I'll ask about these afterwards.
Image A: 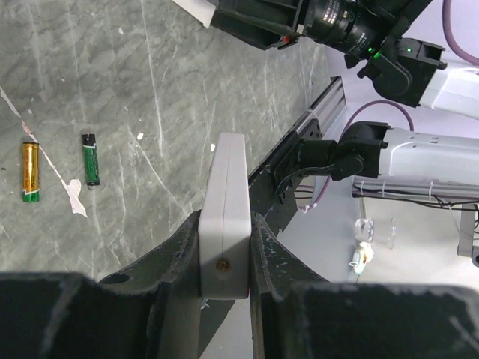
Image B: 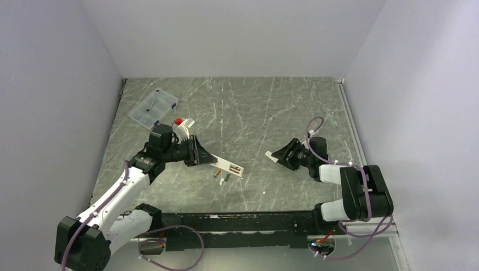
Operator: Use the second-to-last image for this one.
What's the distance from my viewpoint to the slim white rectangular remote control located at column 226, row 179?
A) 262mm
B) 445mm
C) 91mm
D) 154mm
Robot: D
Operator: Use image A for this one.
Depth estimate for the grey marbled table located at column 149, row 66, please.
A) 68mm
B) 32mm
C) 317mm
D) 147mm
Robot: C
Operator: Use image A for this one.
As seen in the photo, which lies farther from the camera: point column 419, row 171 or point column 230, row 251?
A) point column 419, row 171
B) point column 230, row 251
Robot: A
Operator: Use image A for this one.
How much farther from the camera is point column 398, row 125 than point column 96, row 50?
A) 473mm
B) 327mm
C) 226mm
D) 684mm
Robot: A
